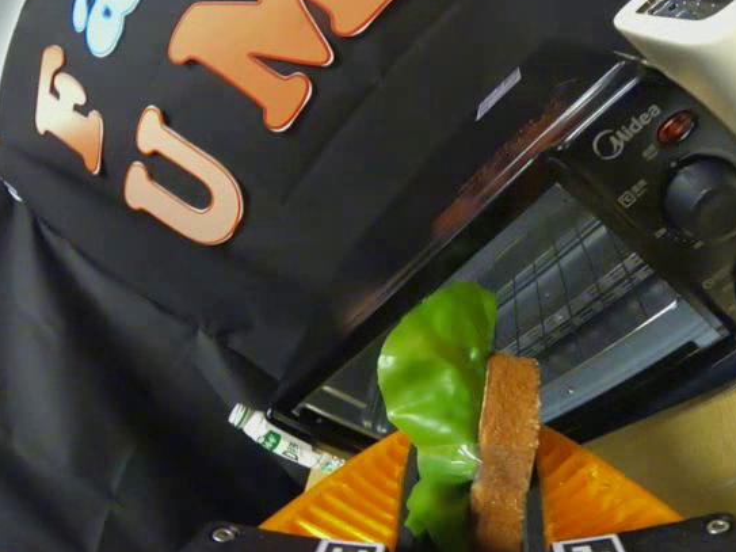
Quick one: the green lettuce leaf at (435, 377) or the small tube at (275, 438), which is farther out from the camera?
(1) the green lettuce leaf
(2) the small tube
(2) the small tube
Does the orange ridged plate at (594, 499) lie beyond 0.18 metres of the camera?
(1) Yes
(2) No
(2) No
